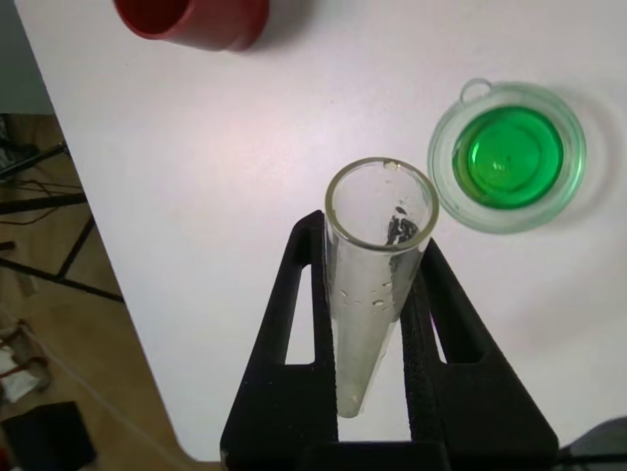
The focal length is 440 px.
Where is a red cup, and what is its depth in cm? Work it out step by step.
Position in the image: (209, 25)
Edges: (126, 25), (263, 25)
Size in pixels = 263 - 126 = 137 px
Real size: about 10.1 cm
Distance = focal length * real size / size in pixels = 440 * 10.1 / 137 = 32.4 cm
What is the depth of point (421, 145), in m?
0.323
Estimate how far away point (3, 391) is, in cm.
212.2
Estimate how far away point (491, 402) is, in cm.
7.4
